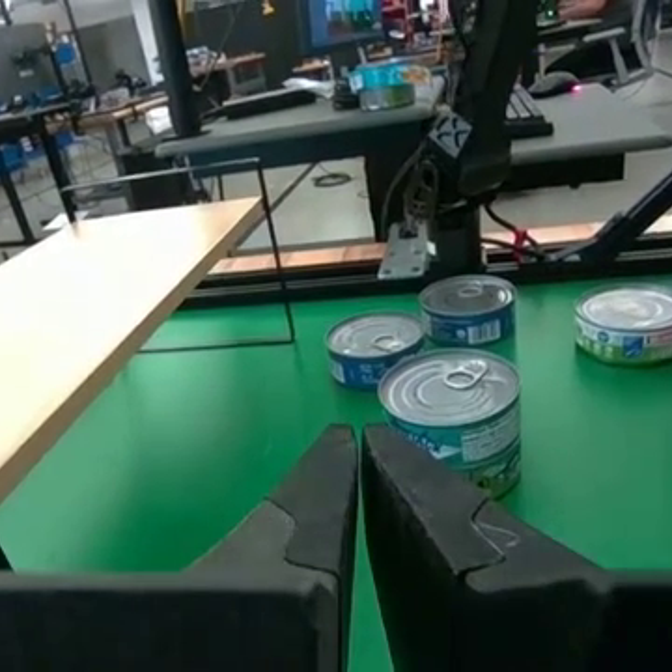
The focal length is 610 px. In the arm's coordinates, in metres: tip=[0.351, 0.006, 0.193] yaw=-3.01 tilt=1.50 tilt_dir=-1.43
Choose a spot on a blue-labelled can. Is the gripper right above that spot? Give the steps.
Blue-labelled can: at (452, 415)
Where the gripper would land: below the picture
Gap right in the picture ≈ 0.056 m
Gap up in the picture ≈ 0.206 m
Picture right, in the arm's axes = (cos(yaw), sin(yaw)) = (cos(-3.01), sin(-3.01)) = (-0.991, -0.131)
Picture up, in the arm's axes = (-sin(yaw), cos(yaw)) = (0.131, -0.991)
Move = gap right × picture right + gap up × picture up = 0.056 × (-0.991, -0.131) + 0.206 × (0.131, -0.991) = (-0.029, -0.211) m
Goal = tip + move = (0.351, 0.006) + (-0.029, -0.211) = (0.322, -0.205) m
Distance to move = √((-0.029)² + (-0.211)²) = 0.213 m
Lined up (within 0.02 m)? 0.213 ≥ 0.02, so no
